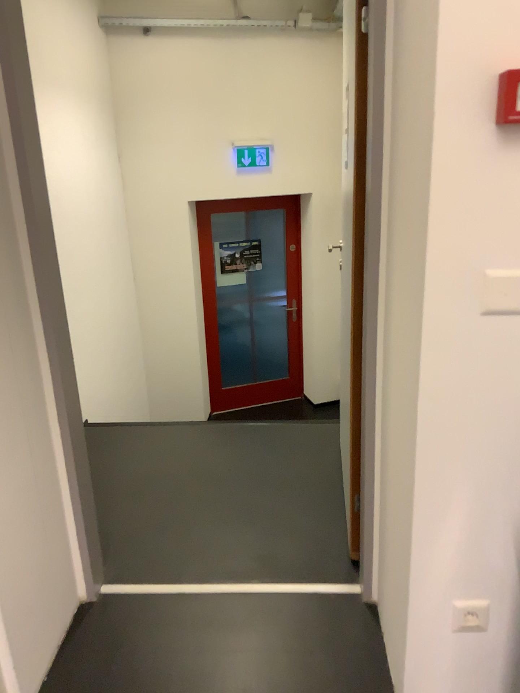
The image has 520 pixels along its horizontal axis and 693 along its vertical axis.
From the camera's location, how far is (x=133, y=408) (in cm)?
446

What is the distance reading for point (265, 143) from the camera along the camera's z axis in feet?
15.9

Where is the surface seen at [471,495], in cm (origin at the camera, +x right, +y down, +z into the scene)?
(46, 34, 125)

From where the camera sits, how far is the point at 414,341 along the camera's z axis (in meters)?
1.22

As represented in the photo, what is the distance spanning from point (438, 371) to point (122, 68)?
13.3 feet

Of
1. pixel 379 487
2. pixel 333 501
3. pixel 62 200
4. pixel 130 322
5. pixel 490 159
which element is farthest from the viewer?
pixel 130 322

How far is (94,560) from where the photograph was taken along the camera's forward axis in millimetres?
1946

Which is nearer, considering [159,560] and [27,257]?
[27,257]

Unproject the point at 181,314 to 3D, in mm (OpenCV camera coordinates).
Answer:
(-666, -214, 4930)

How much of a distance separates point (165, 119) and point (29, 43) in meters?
1.66

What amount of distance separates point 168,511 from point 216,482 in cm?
30

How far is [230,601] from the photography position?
191 centimetres

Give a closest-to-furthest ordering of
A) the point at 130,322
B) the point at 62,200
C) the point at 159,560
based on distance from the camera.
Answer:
the point at 159,560, the point at 62,200, the point at 130,322

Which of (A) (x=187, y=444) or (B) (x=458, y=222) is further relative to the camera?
(A) (x=187, y=444)

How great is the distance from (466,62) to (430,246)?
1.06 feet

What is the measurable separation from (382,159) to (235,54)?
3.62m

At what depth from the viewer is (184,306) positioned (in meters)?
4.91

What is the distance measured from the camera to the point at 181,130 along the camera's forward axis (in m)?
4.59

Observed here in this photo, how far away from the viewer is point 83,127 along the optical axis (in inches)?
145

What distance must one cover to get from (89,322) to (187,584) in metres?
2.25

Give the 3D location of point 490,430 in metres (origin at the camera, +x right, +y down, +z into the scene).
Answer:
(0.48, 0.19, 1.20)

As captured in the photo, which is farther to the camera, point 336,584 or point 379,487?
point 336,584

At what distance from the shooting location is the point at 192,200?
475 cm
